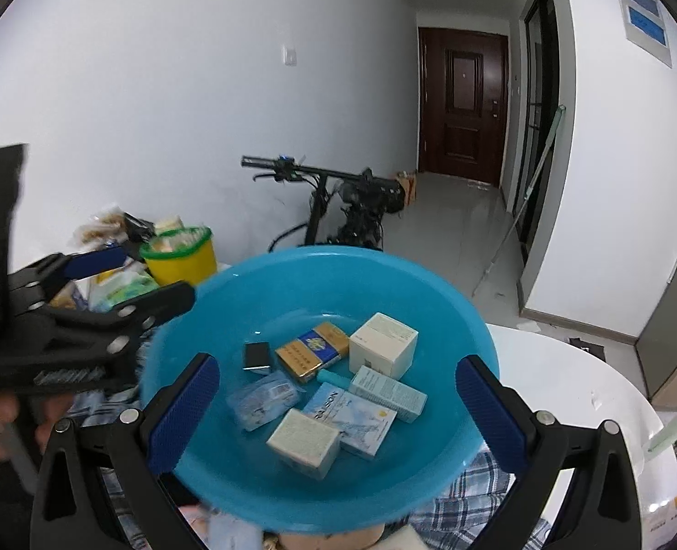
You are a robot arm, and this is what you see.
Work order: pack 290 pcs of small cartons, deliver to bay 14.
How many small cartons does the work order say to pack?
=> 290 pcs
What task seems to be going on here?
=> Handling small packages in a basin
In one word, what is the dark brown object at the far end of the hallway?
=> Door
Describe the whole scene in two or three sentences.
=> A large blue basin holding several small boxes and packs sits in front of a gripper with dark blue pads, and part of another gripper shows on the left. Around it are a white table, some checked cloth and a cluttered area with a yellow bucket. Behind, a bicycle stands near a white wall, and a tiled hallway leads to a dark brown door.
which of the spot at (246, 458) and the gold-and-blue pack at (312, 351) does the camera see from farther away
=> the gold-and-blue pack at (312, 351)
